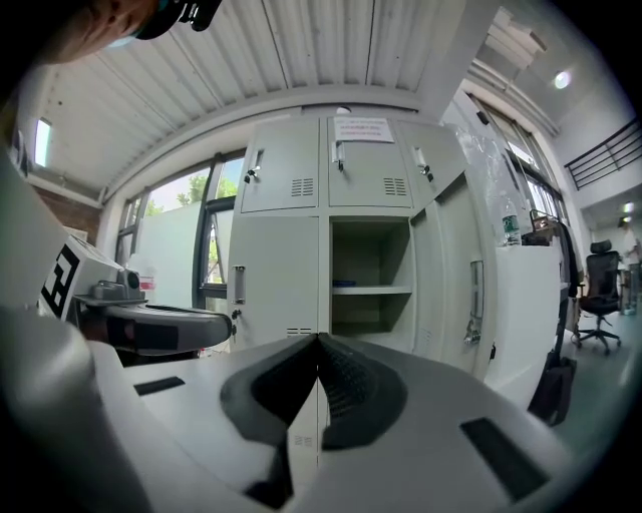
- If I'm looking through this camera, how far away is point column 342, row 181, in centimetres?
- ~43.5 cm
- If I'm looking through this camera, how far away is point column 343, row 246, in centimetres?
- ~81.1 cm
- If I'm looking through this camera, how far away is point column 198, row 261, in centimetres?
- ~120.1 cm
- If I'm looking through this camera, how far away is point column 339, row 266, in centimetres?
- ~80.4 cm
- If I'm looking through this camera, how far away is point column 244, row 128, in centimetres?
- ~110.7 cm
